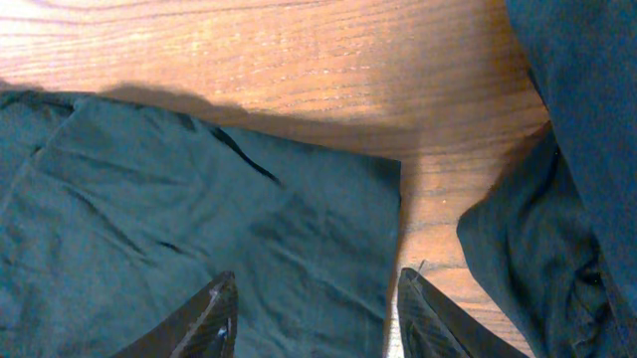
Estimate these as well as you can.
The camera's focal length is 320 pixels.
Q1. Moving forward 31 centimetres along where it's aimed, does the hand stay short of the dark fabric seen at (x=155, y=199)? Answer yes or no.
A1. no

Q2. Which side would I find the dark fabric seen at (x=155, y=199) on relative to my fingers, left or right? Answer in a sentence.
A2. I'd say left.

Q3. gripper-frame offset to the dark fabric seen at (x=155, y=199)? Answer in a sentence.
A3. Move 11.7 centimetres left, 4.0 centimetres down and 13.3 centimetres forward.

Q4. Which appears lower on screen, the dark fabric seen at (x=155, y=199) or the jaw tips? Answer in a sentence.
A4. The jaw tips are lower in the image.

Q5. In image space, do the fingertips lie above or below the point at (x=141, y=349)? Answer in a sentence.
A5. The fingertips appear above the point at (x=141, y=349) in the photo.

